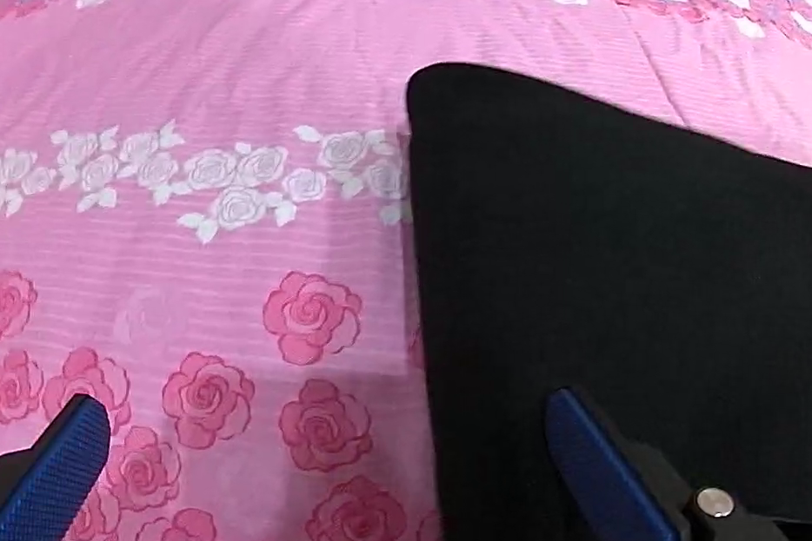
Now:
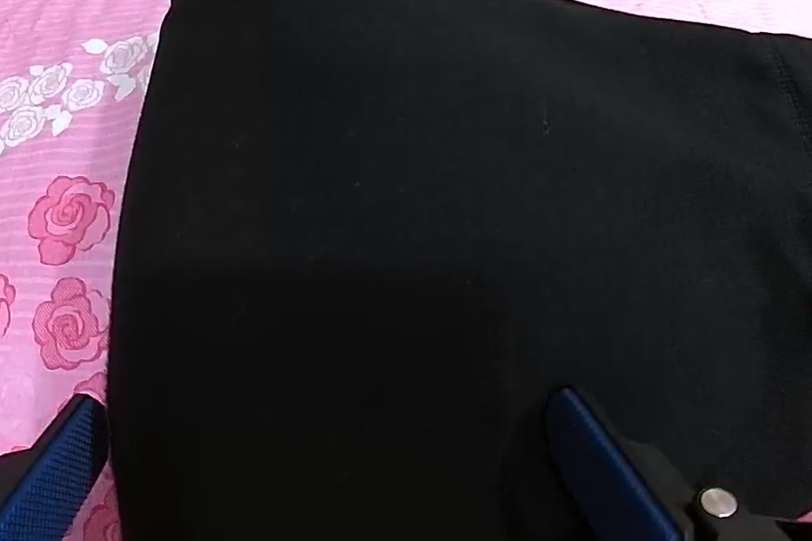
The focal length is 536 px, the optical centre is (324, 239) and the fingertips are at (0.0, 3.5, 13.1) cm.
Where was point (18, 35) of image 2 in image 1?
[212, 104]
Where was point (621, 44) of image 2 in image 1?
[776, 191]
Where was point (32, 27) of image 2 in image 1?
[228, 98]
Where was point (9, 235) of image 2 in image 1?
[242, 327]
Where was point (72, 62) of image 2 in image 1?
[286, 147]
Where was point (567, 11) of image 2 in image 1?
[739, 159]
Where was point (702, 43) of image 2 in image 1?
out of view
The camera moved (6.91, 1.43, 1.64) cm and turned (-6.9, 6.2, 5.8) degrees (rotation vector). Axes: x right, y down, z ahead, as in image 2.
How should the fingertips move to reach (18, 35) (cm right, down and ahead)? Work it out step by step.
Match in image 1: (212, 104)
Lens distortion: too large to triangulate
Estimated depth ≈ 24.3 cm
Right of the camera ≈ -16.7 cm
Down from the camera ≈ -11.2 cm
From the fingertips = (right, down, depth) - fingertips = (-16.7, -11.2, 24.3) - (0.0, 3.5, 13.1) = (-16.7, -14.7, 11.2) cm
Between the fingers? no
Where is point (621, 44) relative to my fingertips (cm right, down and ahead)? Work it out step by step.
Match in image 1: (776, 191)
Lens distortion: too large to triangulate
Estimated depth ≈ 16.2 cm
Right of the camera ≈ 10.7 cm
Down from the camera ≈ -7.0 cm
From the fingertips = (right, down, depth) - fingertips = (10.7, -7.0, 16.2) - (0.0, 3.5, 13.1) = (10.7, -10.5, 3.1) cm
Between the fingers? no
